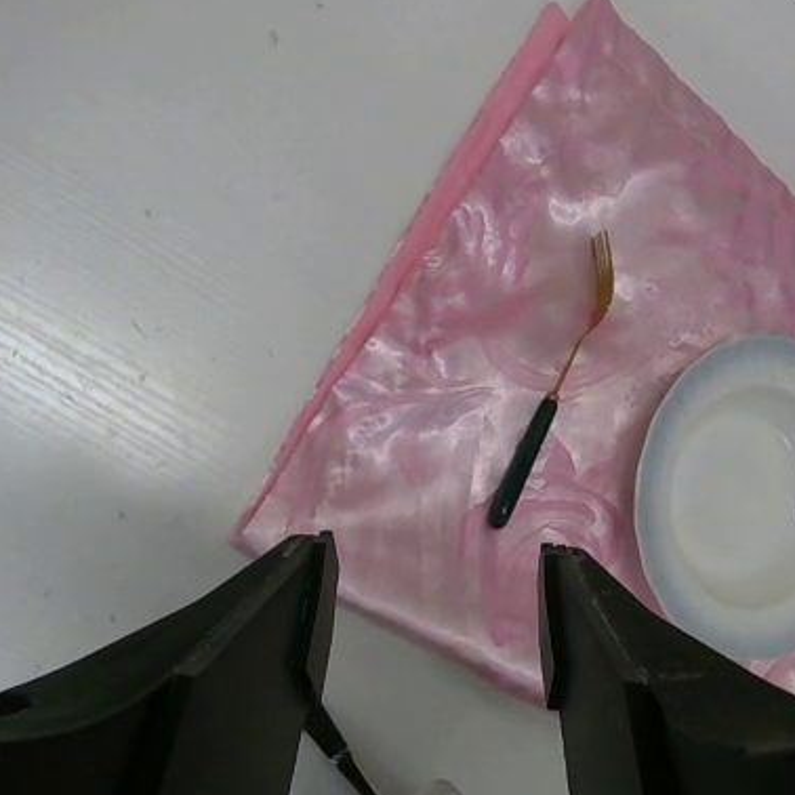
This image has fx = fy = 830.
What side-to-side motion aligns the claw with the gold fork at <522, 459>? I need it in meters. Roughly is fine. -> 0.04 right
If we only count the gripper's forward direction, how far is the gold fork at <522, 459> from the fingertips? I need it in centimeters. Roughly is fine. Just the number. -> 23
